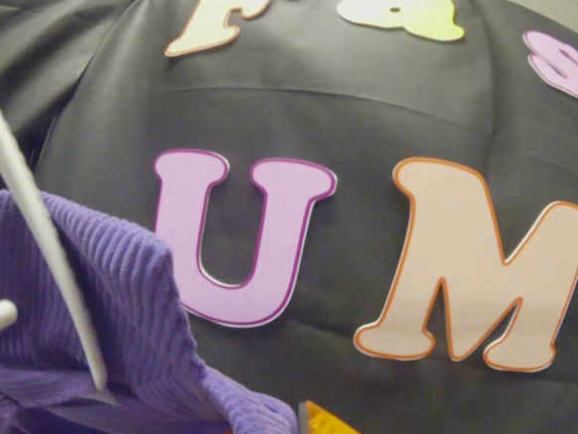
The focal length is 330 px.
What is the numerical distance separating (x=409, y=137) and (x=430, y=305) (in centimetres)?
25.2

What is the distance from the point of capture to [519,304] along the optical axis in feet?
1.09

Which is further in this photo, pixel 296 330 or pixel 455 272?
pixel 296 330

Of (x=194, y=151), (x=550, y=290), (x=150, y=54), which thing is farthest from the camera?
(x=150, y=54)

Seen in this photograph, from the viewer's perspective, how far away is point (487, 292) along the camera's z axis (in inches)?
13.42

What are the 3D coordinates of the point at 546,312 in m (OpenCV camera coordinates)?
(0.373, 0.130, 0.320)

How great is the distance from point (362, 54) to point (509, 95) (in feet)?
0.82

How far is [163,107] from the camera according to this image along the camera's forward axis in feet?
1.68

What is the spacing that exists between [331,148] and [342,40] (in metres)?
0.26

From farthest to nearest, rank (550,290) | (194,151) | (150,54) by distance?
(150,54)
(194,151)
(550,290)

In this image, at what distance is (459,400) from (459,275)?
221 mm

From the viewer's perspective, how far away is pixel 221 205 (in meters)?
0.45

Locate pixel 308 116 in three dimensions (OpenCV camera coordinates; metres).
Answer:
(0.027, -0.166, 0.436)

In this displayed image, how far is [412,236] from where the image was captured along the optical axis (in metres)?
0.36

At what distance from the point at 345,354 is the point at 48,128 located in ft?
2.46

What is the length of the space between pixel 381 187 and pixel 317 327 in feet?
0.74

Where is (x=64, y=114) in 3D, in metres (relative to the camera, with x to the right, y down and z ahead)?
(-0.476, -0.284, 0.526)

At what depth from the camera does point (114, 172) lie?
50.8 centimetres

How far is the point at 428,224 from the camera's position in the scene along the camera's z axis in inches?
14.01

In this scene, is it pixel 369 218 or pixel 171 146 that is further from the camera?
pixel 171 146

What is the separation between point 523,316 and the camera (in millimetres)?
330

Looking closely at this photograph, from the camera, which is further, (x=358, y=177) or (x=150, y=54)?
(x=150, y=54)

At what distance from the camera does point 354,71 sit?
1.457 ft
